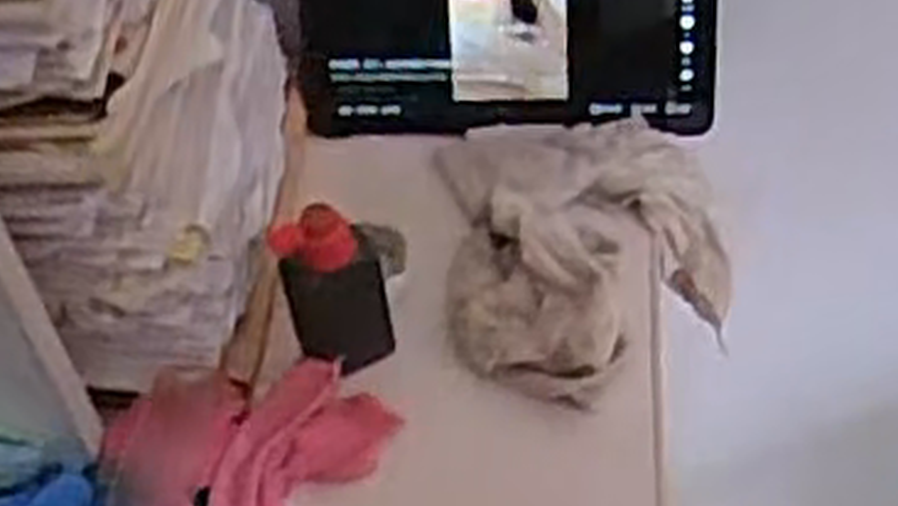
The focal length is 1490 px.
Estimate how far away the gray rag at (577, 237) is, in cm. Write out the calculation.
Opposite edges: (446, 274), (731, 274)
Real size ≈ 16.4 cm
Size in the image = 731 - 446 = 285 px
Distance = focal length · real size / size in the image = 1490 · 16.4 / 285 = 85.7 cm
